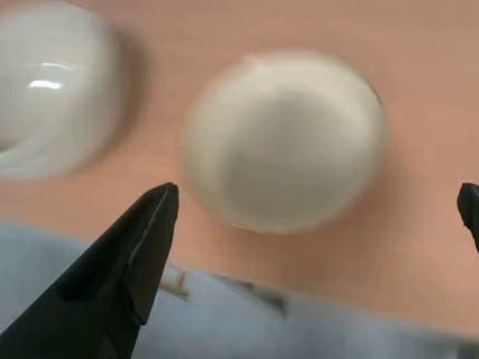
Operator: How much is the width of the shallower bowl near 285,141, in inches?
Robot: About 5.6 inches.
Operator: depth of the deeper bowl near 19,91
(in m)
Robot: About 0.310 meters.
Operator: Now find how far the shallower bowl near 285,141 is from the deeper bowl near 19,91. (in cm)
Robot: About 23.4 centimeters.
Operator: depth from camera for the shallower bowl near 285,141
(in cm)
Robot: About 27.0 centimeters.
